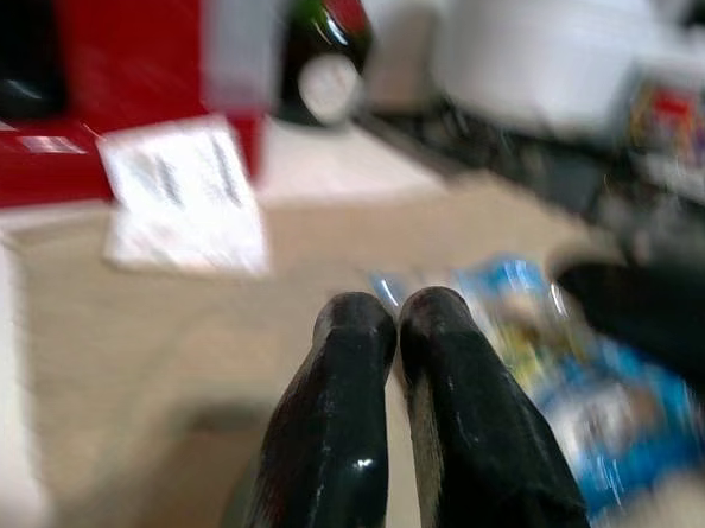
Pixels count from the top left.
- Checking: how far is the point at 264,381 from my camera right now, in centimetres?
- 18.0 cm
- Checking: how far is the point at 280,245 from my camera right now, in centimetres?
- 26.9 cm
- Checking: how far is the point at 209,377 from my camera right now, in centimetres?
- 17.7 cm
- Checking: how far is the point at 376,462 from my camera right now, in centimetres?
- 5.8 cm
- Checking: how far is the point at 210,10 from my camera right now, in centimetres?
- 26.3 cm
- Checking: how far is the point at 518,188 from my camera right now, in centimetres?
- 40.8 cm
